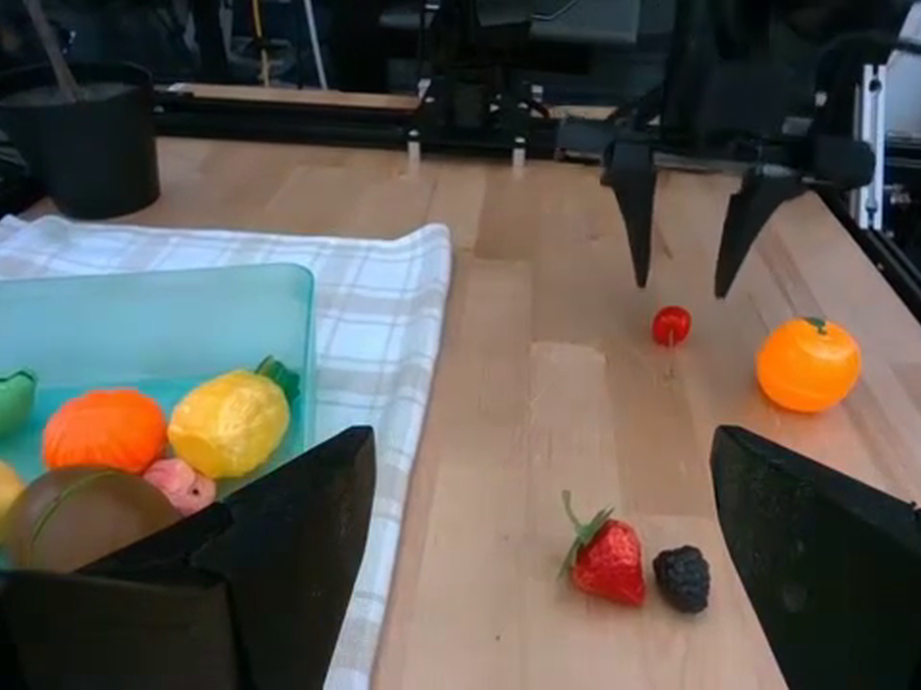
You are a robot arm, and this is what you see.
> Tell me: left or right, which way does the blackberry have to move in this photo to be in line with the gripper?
left
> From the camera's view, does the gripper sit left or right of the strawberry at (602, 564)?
left
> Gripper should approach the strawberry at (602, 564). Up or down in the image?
down
